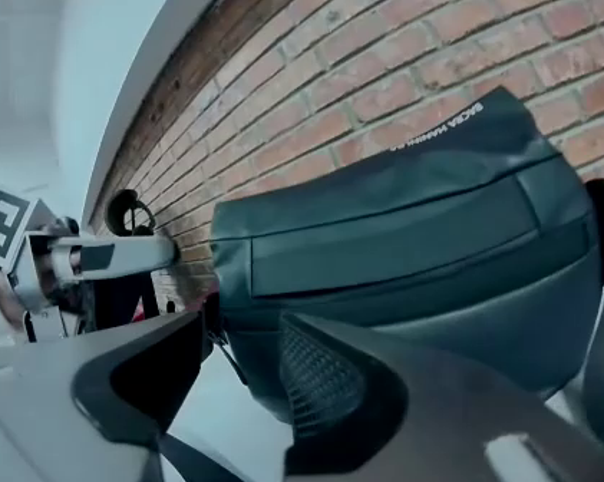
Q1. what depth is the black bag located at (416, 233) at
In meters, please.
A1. about 0.134 m

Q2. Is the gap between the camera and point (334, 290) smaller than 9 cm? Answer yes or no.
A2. no

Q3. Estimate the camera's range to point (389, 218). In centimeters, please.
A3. about 14.4 cm

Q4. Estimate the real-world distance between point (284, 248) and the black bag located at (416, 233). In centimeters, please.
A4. about 9.4 cm

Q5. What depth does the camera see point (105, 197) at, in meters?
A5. about 1.094 m

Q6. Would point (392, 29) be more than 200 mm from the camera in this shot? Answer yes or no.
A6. yes

